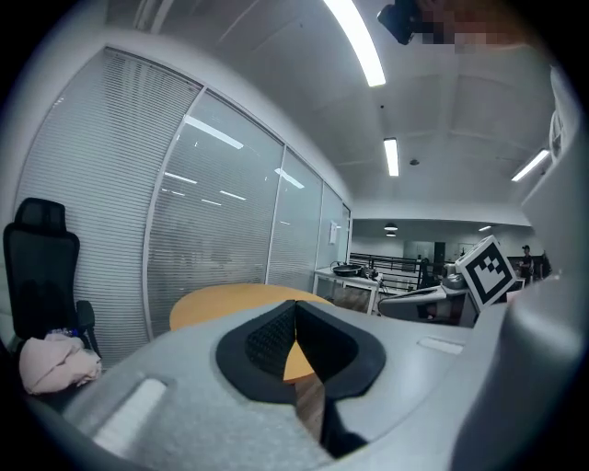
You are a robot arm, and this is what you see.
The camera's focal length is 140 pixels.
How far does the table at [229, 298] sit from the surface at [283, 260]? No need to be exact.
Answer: 0.9 m
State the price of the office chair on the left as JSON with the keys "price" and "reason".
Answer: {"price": null, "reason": "The photo doesn't show what the chair costs."}
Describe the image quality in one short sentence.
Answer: The view is a wide fisheye with dark corners, strong curved distortion and some softness.
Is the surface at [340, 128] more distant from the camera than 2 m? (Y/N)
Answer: Y
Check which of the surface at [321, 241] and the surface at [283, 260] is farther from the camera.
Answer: the surface at [321, 241]
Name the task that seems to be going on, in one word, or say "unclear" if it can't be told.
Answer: Unclear
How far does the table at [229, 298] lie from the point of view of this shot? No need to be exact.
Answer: 0.8 m
